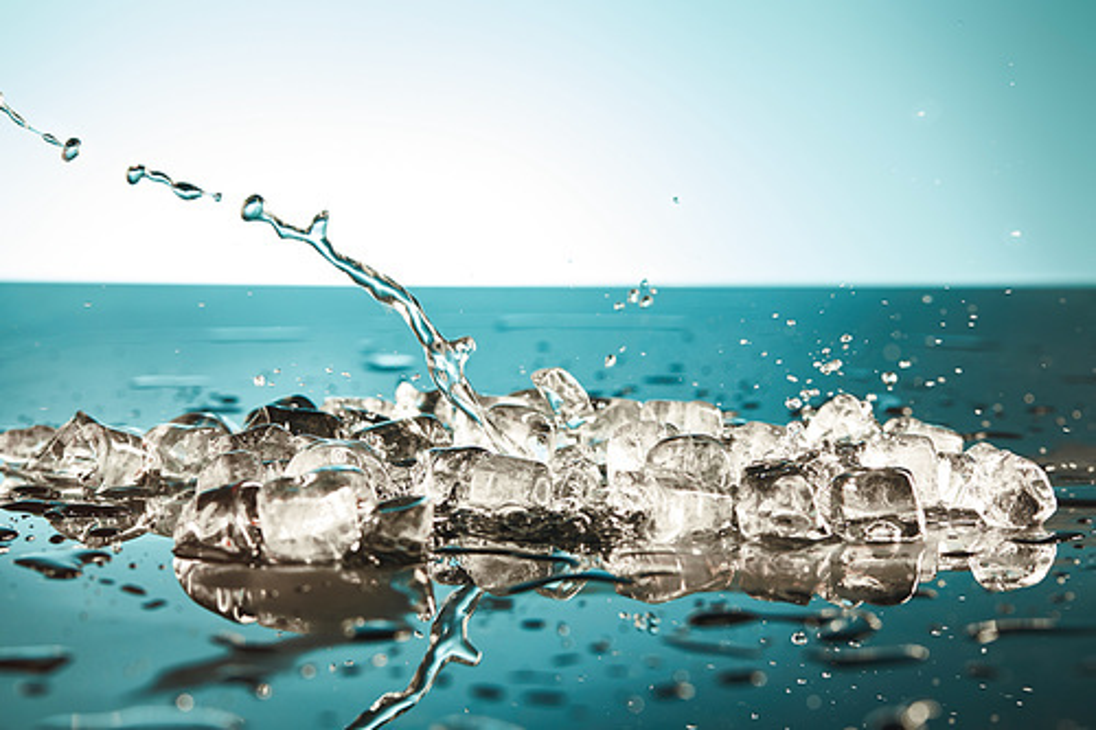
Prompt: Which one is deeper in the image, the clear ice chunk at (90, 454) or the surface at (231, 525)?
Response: clear ice chunk at (90, 454)

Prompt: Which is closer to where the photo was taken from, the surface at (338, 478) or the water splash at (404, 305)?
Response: surface at (338, 478)

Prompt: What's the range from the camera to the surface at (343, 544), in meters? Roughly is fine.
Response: 0.40

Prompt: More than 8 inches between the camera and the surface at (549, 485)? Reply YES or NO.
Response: YES.

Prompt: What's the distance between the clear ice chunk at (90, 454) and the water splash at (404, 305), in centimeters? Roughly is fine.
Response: 11

